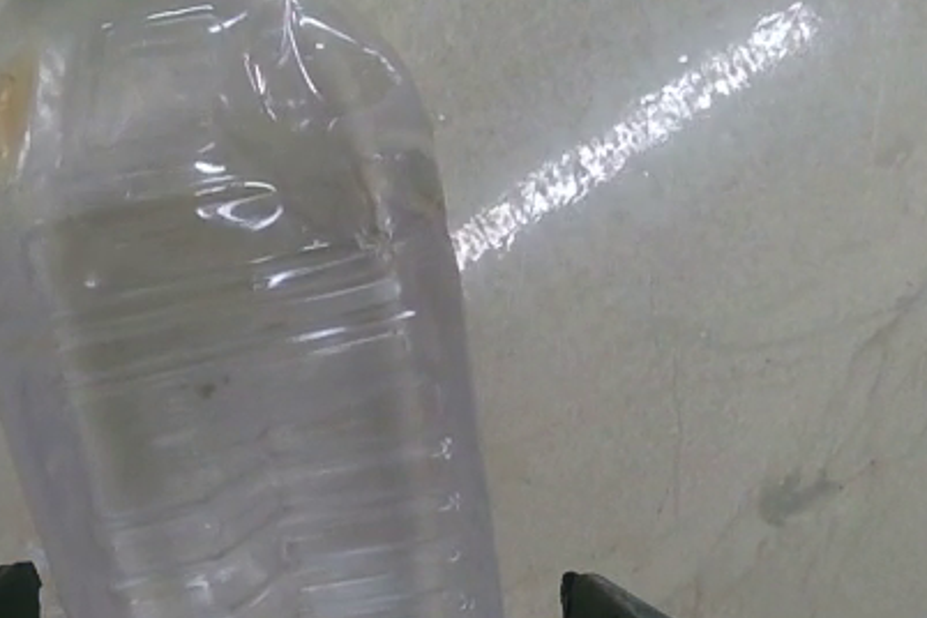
how much left or right till im lined up with the bottle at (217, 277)
Measure in centimeters. Round it. Digits only. Count right as positive.
Answer:
-1
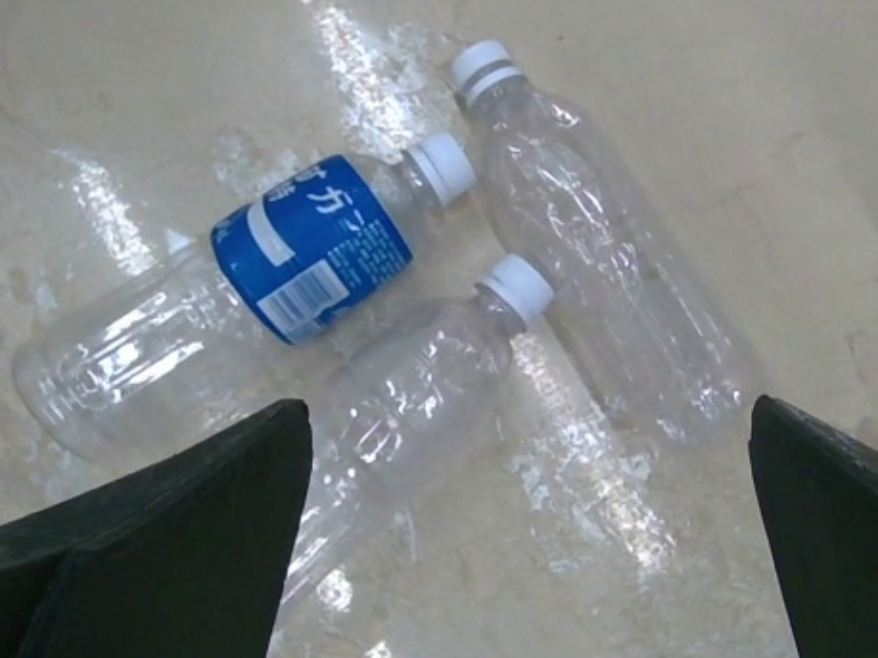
how much left or right till im lined up with the bottle at (183, 352)
Measure in centimeters. Round it. Digits only. Positive means right.
Answer:
-15
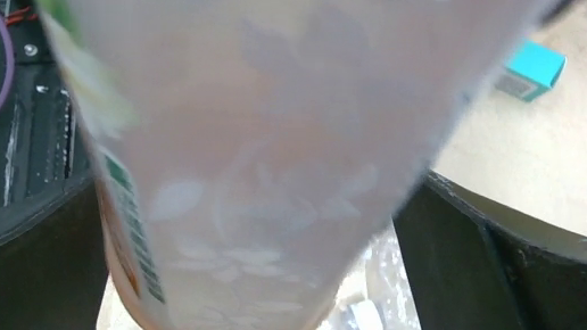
how much left or right till im lined up with the teal box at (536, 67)
Measure in centimeters. Round it. Digits only. Use signs: + is right.
Answer:
28
